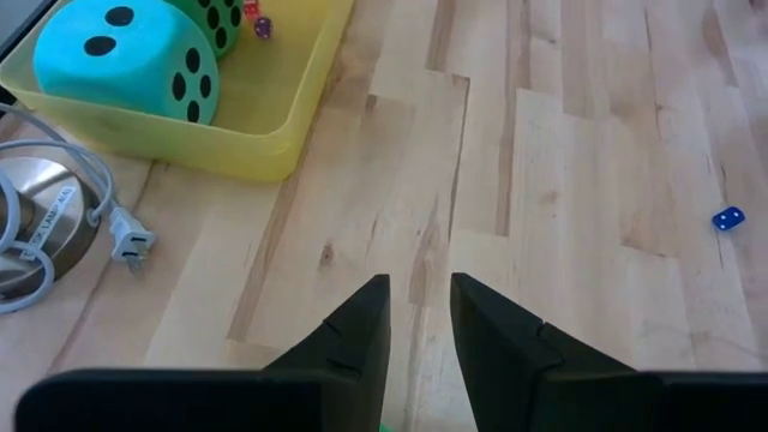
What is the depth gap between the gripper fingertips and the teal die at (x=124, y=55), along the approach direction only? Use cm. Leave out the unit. 15.0
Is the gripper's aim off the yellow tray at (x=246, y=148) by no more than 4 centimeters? Nope
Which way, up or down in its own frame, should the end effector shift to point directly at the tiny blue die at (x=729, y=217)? down
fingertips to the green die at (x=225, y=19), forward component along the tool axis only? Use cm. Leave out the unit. 26.1
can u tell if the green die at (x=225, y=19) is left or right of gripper left
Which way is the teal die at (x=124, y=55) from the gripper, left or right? left
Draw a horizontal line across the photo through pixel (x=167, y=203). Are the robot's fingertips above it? Nope
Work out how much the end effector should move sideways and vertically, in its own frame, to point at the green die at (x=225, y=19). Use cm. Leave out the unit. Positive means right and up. [-14.6, +10.2]
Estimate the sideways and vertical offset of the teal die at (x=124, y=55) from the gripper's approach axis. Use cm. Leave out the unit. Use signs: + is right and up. [-16.7, +6.9]
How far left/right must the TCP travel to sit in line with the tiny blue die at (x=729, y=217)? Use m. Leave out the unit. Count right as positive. +0.251
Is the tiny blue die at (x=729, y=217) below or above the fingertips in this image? Above
